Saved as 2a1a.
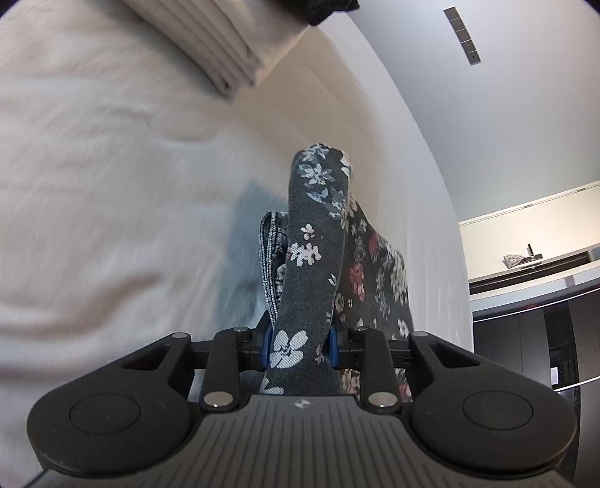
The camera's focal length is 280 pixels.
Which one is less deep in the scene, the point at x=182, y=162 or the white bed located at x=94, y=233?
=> The white bed located at x=94, y=233.
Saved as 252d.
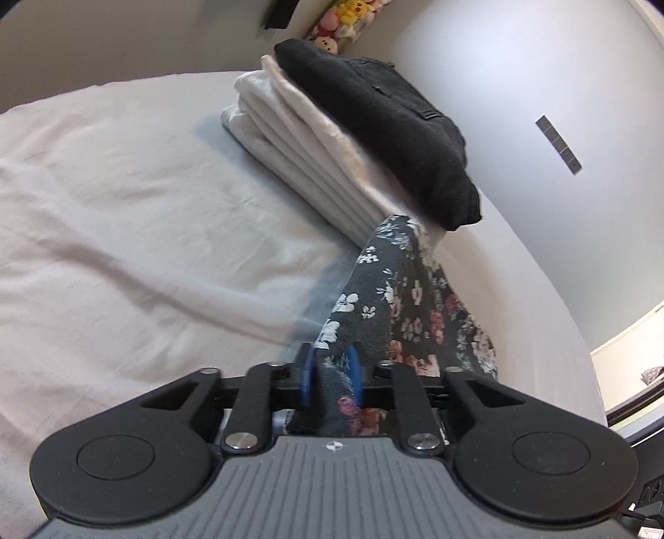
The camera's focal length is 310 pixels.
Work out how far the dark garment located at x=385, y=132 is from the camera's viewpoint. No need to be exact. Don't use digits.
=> Twenty-six centimetres.
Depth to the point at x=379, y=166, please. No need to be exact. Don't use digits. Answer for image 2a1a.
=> Forty-three centimetres.
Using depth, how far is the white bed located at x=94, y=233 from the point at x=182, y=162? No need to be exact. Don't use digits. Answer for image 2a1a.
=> Seven centimetres.
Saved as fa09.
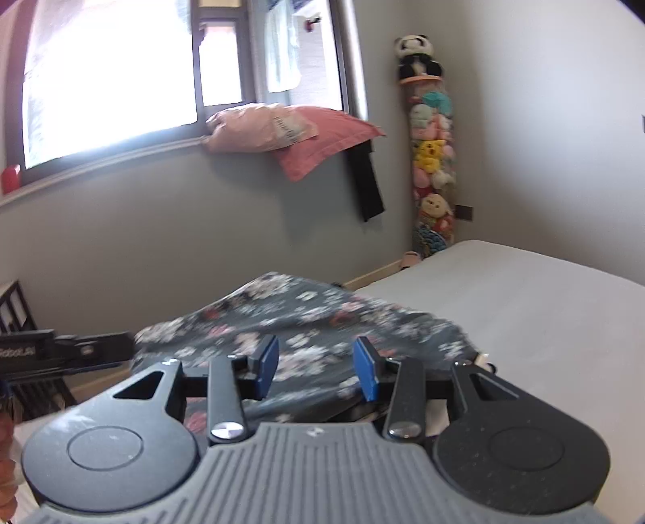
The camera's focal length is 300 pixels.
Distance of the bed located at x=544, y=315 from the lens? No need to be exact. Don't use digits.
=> Forty-six centimetres.
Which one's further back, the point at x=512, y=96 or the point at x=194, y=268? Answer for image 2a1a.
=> The point at x=512, y=96.
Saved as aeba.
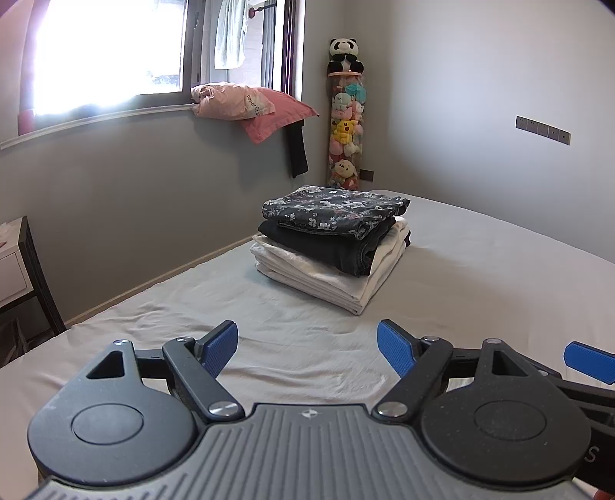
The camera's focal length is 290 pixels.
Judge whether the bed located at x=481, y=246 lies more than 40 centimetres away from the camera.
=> Yep.
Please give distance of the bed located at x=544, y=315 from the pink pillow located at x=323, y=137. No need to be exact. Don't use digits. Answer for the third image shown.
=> One hundred one centimetres.
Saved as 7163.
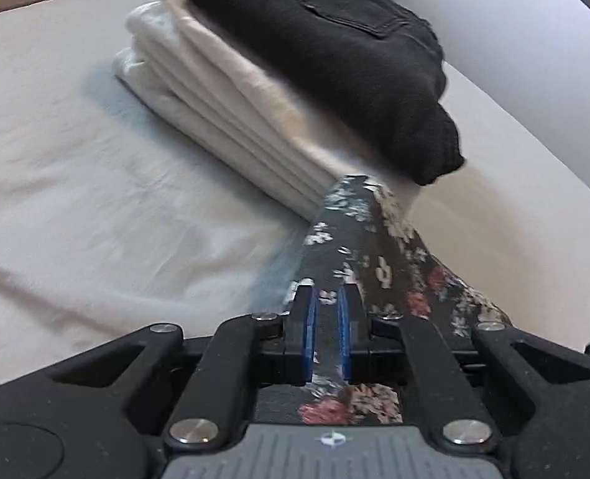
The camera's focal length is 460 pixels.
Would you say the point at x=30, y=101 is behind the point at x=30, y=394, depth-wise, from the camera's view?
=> Yep.
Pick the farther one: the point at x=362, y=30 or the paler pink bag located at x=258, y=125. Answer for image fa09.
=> The point at x=362, y=30.
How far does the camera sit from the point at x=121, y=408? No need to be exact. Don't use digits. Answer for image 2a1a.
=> Five centimetres.
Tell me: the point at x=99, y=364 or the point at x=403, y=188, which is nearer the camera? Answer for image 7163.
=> The point at x=99, y=364.
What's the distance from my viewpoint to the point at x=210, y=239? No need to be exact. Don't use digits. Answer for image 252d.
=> Twenty-one centimetres.
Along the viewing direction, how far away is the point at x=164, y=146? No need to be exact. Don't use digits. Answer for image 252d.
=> Twenty-three centimetres.
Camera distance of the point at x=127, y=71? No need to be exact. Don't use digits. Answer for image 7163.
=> Thirty-three centimetres.
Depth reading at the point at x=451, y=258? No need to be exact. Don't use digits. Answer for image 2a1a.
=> Eighty-nine centimetres.
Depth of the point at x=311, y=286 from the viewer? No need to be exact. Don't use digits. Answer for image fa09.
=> Thirty-five centimetres.
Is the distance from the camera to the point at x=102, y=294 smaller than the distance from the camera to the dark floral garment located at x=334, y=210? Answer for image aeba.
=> Nope.
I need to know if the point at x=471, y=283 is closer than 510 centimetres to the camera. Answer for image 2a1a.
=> Yep.
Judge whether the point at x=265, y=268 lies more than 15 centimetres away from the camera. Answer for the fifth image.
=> Yep.
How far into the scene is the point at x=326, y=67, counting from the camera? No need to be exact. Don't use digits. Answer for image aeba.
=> One hundred ninety-three centimetres.
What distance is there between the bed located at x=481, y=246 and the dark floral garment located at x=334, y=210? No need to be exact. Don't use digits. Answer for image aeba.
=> Fifty-nine centimetres.
